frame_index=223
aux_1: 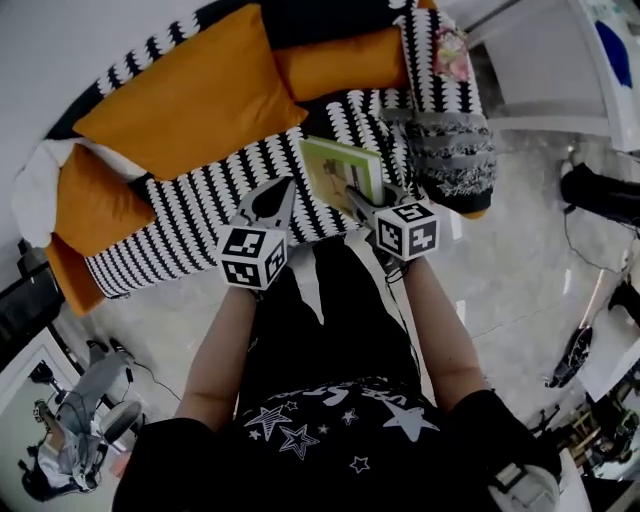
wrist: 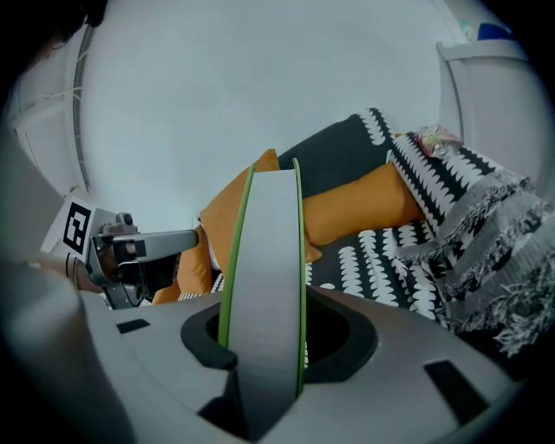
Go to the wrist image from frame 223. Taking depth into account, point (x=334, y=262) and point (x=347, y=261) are 1.4 inches apart.
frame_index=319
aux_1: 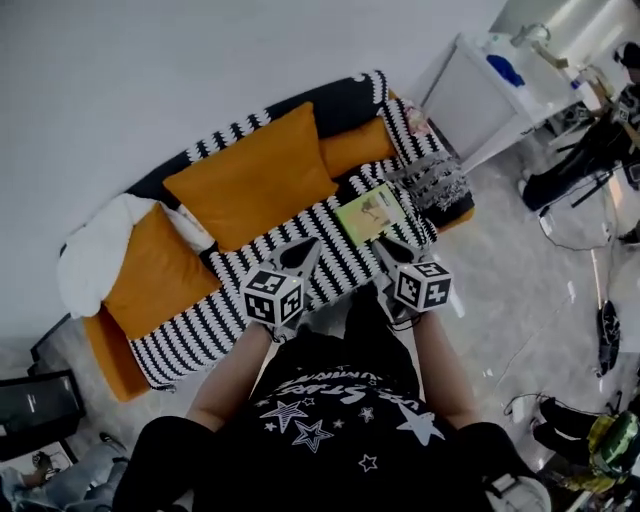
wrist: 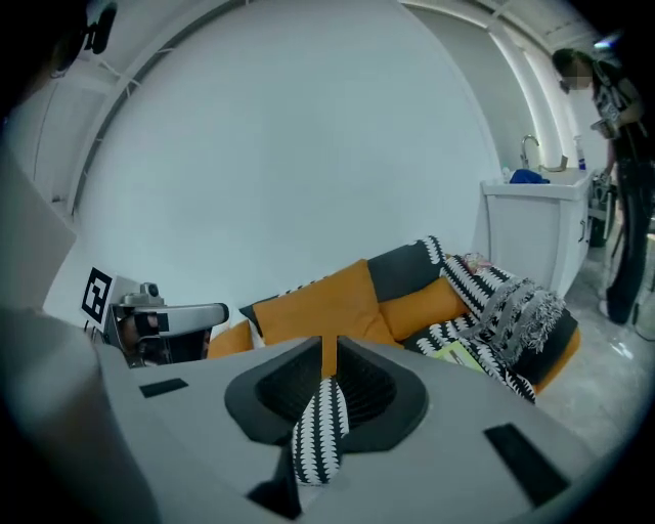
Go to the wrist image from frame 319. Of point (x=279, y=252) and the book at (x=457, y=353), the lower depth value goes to the book at (x=457, y=353).
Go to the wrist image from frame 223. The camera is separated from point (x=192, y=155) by 22.4 inches.
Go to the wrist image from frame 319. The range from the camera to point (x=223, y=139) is 21.8 inches.
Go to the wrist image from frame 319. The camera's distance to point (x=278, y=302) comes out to 23.8 inches.
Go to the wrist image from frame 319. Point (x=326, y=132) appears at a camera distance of 21.9 inches.
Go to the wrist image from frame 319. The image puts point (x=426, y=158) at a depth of 22.6 inches.
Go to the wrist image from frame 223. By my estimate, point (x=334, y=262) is 13.4 inches from the camera.
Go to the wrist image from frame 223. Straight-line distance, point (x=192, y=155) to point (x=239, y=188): 17.0 inches.
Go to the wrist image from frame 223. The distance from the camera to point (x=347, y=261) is 12.5 inches.
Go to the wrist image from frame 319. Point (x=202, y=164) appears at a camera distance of 23.1 inches.
